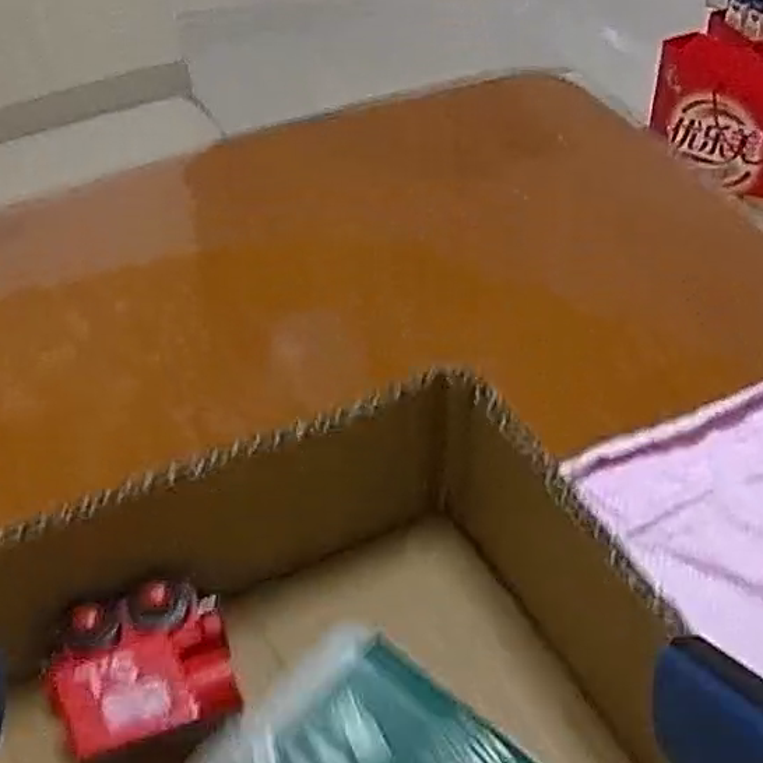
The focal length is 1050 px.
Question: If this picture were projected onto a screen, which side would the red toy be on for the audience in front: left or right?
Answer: Left

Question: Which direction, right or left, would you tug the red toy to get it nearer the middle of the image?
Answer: Right

